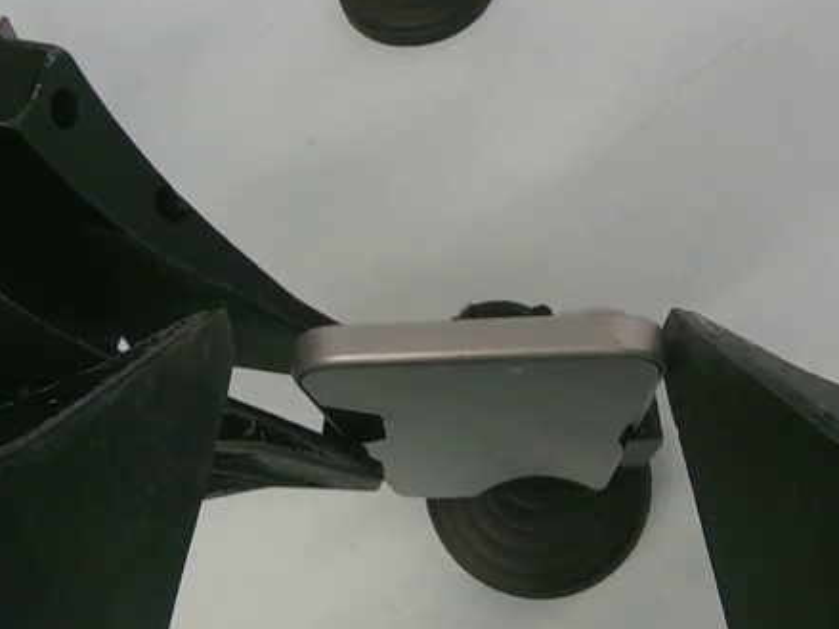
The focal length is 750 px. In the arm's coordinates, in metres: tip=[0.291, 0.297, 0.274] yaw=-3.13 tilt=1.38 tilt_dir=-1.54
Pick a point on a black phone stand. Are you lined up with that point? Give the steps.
Black phone stand: pixel (541, 542)
Spot straight below the gripper: (517, 507)
Offset right in the picture: about 0.011 m
Offset up in the picture: about -0.015 m
Picture right, in the arm's axes = (cos(yaw), sin(yaw)) = (cos(-3.13), sin(-3.13)) = (-1.000, -0.012)
Picture up, in the arm's axes = (-sin(yaw), cos(yaw)) = (0.012, -1.000)
Move = offset right * picture right + offset up * picture up = 0.011 * (-1.000, -0.012) + (-0.015) * (0.012, -1.000) = (-0.011, 0.015) m
New position = tip + move = (0.291, 0.297) + (-0.011, 0.015) = (0.280, 0.312) m
Distance to move = sqrt((-0.011)^2 + 0.015^2) = 0.019 m
Lined up (within 0.02 m)? 0.019 < 0.02, so yes
